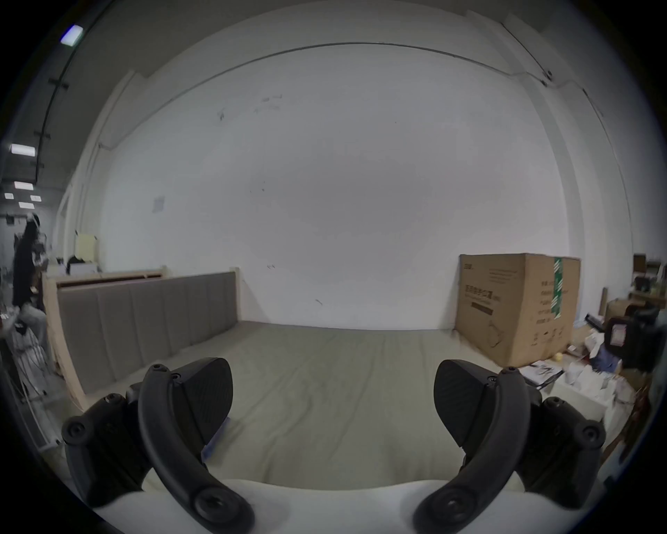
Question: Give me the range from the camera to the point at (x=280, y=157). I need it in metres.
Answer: 1.255

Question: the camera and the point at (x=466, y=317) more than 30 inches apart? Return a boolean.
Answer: true

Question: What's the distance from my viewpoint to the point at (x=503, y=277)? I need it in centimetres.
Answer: 67.9

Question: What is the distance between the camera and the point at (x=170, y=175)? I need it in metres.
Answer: 1.385

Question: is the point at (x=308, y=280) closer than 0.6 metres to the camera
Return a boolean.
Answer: false

